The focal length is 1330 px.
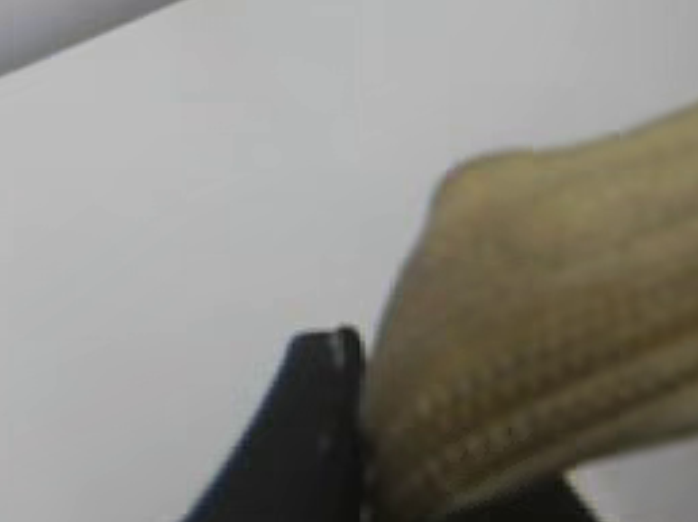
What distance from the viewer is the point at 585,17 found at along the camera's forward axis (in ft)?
1.444

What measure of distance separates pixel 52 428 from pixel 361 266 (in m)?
0.100

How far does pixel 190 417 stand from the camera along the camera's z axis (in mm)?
385

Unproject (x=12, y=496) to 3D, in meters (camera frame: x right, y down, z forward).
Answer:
(-0.093, 0.064, 0.383)

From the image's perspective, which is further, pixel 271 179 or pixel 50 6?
pixel 50 6

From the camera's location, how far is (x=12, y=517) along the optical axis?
380mm

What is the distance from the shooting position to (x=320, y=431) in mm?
100

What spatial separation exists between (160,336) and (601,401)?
0.318 metres

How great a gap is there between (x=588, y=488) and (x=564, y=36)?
6.32 inches

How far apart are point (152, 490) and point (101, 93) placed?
16.3 cm

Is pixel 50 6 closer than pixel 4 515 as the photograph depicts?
No

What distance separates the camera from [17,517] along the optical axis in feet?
1.244

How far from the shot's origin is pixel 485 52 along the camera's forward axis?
442mm

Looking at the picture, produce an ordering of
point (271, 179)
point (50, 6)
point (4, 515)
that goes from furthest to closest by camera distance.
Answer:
point (50, 6) → point (271, 179) → point (4, 515)

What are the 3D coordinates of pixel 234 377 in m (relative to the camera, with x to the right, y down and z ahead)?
(-0.033, 0.033, 0.389)

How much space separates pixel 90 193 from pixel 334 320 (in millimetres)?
106

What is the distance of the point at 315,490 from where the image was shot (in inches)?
3.63

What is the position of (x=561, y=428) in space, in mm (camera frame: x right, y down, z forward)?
(15, 11, 95)

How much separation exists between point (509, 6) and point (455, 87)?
0.041 metres

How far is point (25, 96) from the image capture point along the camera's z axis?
48.4cm

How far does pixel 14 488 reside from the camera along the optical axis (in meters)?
0.385

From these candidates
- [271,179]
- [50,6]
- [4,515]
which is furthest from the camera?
[50,6]
